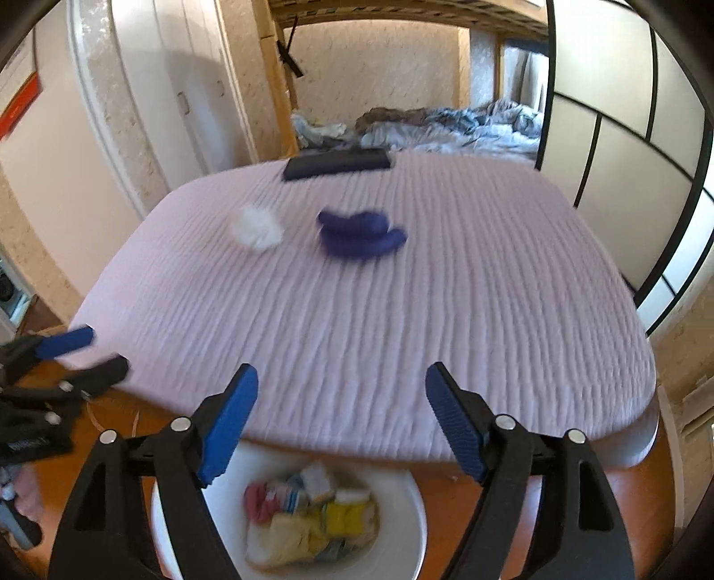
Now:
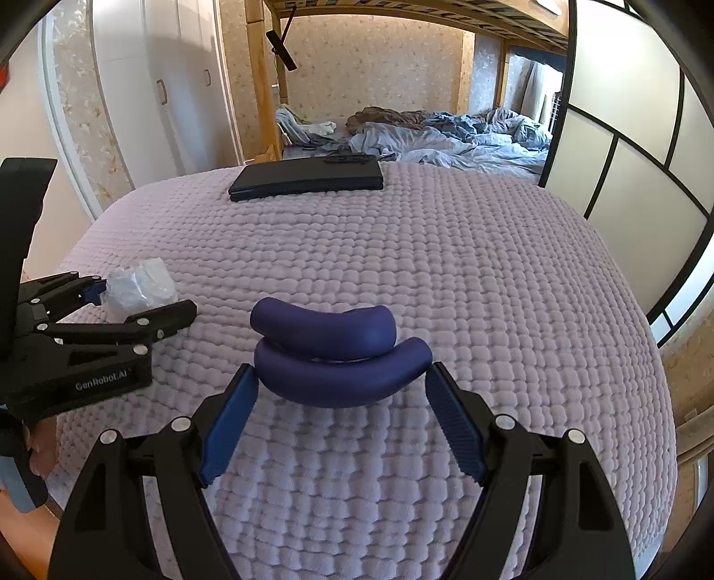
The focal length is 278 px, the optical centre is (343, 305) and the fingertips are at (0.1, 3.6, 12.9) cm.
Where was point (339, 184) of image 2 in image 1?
[361, 167]
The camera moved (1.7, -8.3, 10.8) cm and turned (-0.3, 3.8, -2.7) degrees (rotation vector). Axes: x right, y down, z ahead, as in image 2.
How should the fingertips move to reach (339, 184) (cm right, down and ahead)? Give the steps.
Match in image 1: (361, 167)
Lens distortion: too large to triangulate
Estimated depth ≈ 27.6 cm
Right of the camera ≈ -0.4 cm
Down from the camera ≈ -13.0 cm
Offset = (right, down, depth) − fingertips = (-0.4, -13.0, 27.6) − (0.1, 3.6, 12.9) = (-0.5, -16.6, 14.7) cm
Between the fingers? no
